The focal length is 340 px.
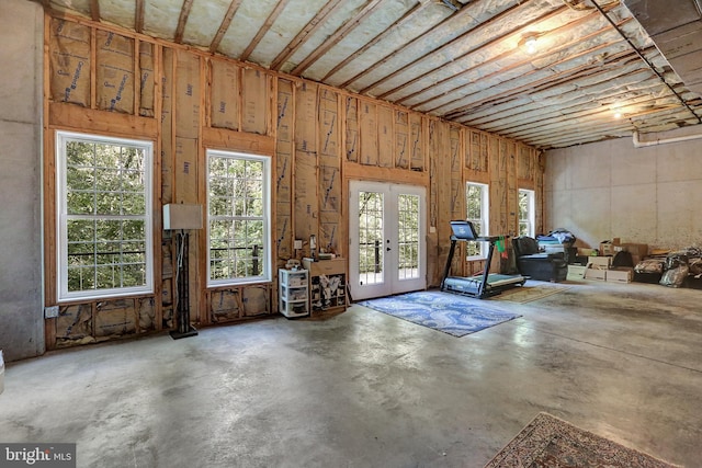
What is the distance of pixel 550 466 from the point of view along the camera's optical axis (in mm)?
1852

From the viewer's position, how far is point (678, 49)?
3066 millimetres

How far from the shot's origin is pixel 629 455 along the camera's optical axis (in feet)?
6.32

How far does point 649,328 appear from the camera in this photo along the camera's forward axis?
4316mm

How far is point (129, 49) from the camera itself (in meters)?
4.06

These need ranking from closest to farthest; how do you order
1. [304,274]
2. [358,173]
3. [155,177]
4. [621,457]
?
[621,457] < [155,177] < [304,274] < [358,173]

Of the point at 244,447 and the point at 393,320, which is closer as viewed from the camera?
the point at 244,447

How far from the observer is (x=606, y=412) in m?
2.40

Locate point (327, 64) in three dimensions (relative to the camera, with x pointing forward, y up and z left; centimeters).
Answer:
(487, 245, 34)

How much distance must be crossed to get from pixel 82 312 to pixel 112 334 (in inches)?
15.8

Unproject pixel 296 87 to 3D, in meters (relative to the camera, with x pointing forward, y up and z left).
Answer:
(5.27, 2.30, 0.85)

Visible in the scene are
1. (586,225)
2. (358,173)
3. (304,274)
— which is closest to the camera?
(304,274)

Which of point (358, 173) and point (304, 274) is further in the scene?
point (358, 173)

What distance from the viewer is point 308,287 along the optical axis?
497 cm

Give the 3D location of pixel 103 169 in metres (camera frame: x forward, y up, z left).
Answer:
(4.00, 0.77, 2.93)

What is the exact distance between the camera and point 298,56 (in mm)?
4645

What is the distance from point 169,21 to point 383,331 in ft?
14.6

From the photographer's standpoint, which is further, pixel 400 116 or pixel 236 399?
pixel 400 116

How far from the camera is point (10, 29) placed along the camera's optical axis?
11.0 ft

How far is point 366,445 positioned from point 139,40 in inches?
195

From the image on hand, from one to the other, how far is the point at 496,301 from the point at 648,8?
4403 millimetres

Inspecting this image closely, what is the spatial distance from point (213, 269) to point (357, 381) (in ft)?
9.12

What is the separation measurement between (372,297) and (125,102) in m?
4.63
